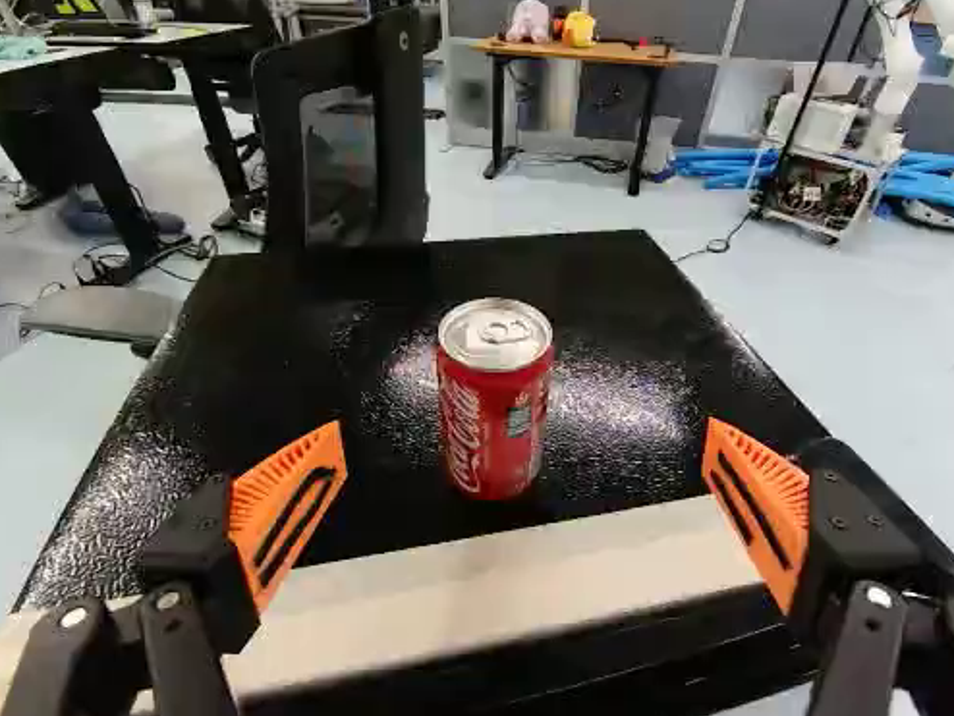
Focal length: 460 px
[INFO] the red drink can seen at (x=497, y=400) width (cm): 5
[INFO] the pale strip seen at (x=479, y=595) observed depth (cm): 22
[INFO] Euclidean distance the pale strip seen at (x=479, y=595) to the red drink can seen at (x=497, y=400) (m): 0.10
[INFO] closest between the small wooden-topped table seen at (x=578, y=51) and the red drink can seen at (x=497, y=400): red drink can
